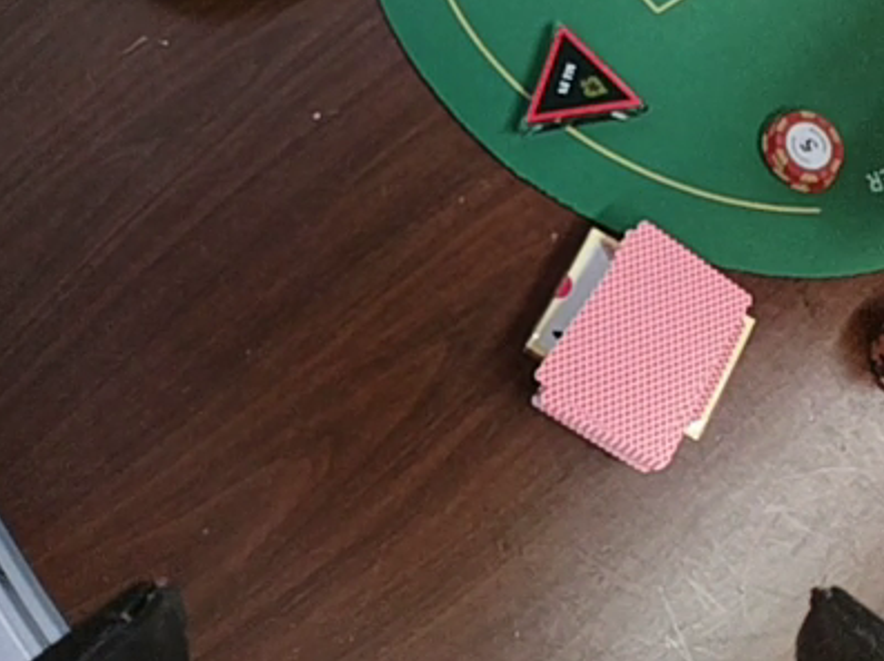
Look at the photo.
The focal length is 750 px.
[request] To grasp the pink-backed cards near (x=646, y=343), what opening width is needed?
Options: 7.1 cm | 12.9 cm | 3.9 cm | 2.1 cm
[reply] 7.1 cm
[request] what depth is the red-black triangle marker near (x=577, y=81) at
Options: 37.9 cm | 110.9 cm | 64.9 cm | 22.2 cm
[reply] 37.9 cm
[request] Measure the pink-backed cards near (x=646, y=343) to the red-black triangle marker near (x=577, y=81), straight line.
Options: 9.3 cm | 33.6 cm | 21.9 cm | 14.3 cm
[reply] 14.3 cm
